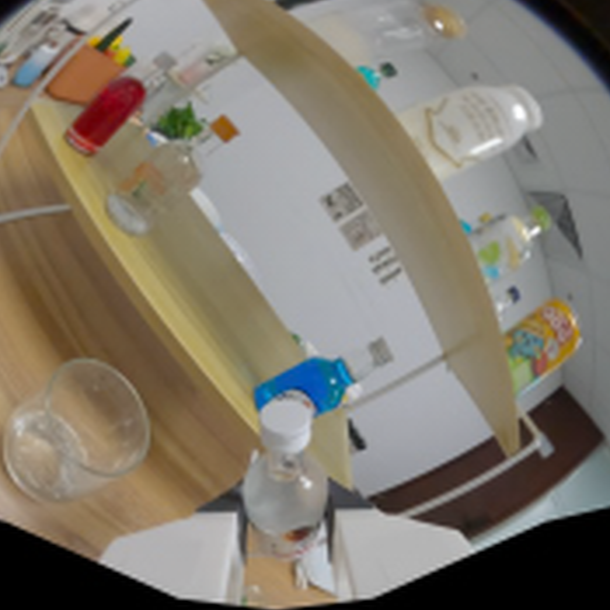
Tell me the distance from the camera to the spot at pixel x=113, y=200.

15.9 cm

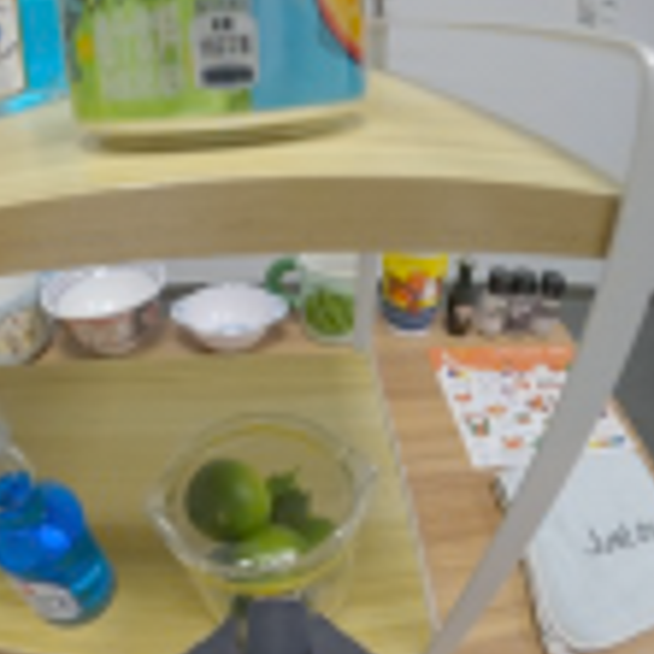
Tell me the distance from the camera to the spot at pixel x=61, y=144.

8.8 cm

